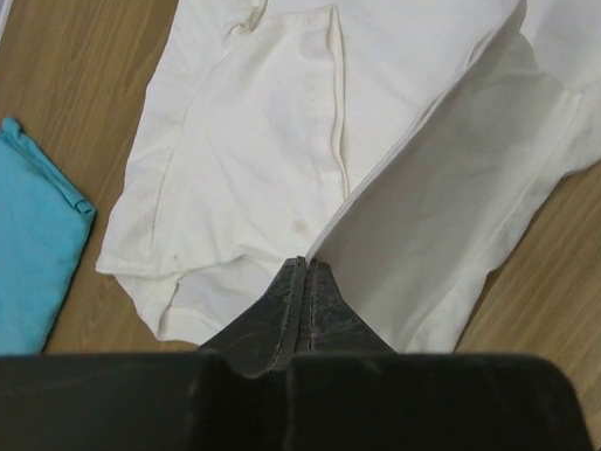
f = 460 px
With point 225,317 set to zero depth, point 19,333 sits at 14 cm.
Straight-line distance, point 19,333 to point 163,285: 22 cm.
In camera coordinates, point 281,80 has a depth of 34 cm.
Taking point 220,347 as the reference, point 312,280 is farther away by 4 cm.
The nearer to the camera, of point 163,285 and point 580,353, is point 580,353.
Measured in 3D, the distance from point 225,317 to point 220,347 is 30 cm.
